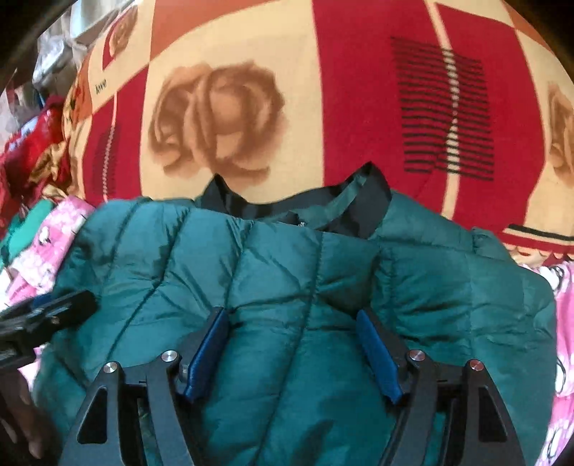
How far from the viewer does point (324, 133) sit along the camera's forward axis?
0.173m

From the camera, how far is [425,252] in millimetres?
122

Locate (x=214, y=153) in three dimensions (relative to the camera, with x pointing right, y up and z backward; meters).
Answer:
(-0.080, 0.108, -0.210)

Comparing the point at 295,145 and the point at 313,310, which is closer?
the point at 313,310

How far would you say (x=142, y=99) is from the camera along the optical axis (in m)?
0.218

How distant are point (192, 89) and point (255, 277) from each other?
23.9 centimetres

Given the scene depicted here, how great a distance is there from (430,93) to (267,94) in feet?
0.507

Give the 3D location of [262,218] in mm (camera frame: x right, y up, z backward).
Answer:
(-22, 30, -184)

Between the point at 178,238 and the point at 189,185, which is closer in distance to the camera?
the point at 178,238

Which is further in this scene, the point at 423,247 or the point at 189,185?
the point at 189,185

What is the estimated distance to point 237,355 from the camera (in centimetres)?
9.4

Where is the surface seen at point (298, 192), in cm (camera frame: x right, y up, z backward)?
(0.9, 5.7, -20.0)

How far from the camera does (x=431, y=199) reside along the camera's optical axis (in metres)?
0.163

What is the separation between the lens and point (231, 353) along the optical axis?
3.76 inches

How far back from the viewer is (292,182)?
19.8 centimetres

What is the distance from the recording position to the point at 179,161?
8.89 inches

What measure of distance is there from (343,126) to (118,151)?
0.360 m

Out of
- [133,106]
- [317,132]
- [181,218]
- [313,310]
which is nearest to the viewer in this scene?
[313,310]

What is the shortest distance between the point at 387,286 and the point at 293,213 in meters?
0.096

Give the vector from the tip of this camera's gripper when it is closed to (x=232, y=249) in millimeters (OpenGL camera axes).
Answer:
(-35, 39, 0)

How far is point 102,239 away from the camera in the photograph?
4.77 inches

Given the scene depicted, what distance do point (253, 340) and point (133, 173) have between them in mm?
317

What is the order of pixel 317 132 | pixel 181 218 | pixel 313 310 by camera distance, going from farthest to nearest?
pixel 317 132 → pixel 181 218 → pixel 313 310

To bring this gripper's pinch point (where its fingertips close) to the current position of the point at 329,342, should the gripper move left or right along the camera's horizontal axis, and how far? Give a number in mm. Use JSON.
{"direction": "right", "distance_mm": 19}

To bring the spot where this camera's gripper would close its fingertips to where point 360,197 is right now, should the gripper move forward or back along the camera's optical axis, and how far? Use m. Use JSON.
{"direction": "forward", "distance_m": 0.026}

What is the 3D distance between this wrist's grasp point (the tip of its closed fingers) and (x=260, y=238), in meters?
0.049
